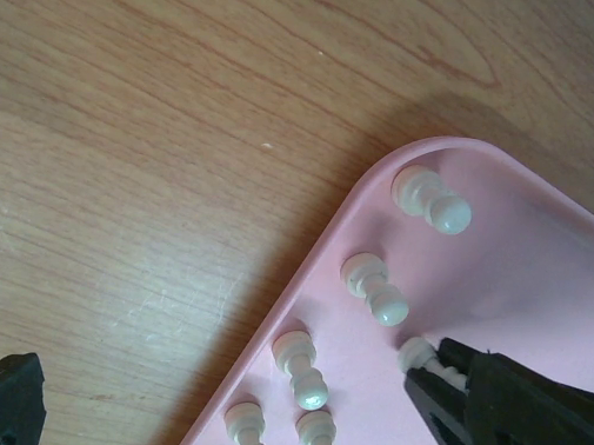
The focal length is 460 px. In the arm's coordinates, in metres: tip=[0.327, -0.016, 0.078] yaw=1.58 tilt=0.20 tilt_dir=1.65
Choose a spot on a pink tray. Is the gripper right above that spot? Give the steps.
Pink tray: at (532, 285)
Going straight down, the gripper lands at: (216, 240)
Offset right in the image ≈ 0.127 m
Offset up in the image ≈ -0.030 m
Image right, in the arm's axes = (cos(yaw), sin(yaw)) = (cos(1.58), sin(1.58)) = (-0.009, 1.000)
Image up, in the arm's axes = (-sin(yaw), cos(yaw)) = (-1.000, -0.009)
Move = offset right · image right + offset up · image up = 0.127 · (-0.009, 1.000) + (-0.030) · (-1.000, -0.009) = (0.029, 0.127) m
New position = tip + move = (0.327, -0.016) + (0.029, 0.127) = (0.356, 0.111) m
Distance to move = √(0.029² + 0.127²) = 0.130 m
Lined up (within 0.02 m)? 0.130 ≥ 0.02, so no
